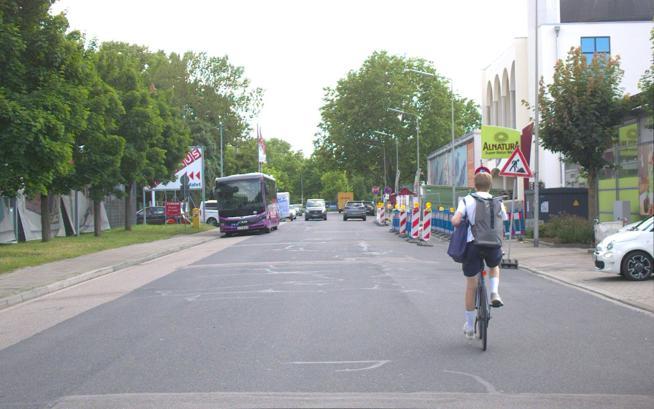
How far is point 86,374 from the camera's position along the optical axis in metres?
11.2

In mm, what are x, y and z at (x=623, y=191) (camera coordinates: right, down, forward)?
(12845, -400, 50263)

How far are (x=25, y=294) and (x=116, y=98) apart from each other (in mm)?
24817

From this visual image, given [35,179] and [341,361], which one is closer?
[341,361]

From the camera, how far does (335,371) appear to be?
10.8m

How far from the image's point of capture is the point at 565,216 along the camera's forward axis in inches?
1670

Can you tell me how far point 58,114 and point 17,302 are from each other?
1434 centimetres

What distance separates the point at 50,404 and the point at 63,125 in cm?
2596

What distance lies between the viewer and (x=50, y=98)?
34.5 m

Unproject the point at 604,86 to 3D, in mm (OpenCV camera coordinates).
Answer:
(9231, -3736, 38584)

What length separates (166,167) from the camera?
183 feet

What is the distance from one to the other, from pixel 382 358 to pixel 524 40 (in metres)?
65.8

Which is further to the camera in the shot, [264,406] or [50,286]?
[50,286]

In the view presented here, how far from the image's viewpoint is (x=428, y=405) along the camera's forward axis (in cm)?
901

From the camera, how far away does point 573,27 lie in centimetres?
6952

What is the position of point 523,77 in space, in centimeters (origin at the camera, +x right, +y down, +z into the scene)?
(1347, -828, 7926)

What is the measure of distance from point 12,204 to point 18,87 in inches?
415

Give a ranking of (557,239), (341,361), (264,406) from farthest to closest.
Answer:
(557,239) > (341,361) > (264,406)

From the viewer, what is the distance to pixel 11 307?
20708mm

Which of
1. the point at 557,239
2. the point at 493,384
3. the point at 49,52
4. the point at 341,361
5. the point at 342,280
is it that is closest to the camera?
the point at 493,384

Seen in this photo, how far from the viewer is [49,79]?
3518 cm

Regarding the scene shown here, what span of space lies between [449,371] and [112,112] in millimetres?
35333

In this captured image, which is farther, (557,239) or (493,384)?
(557,239)
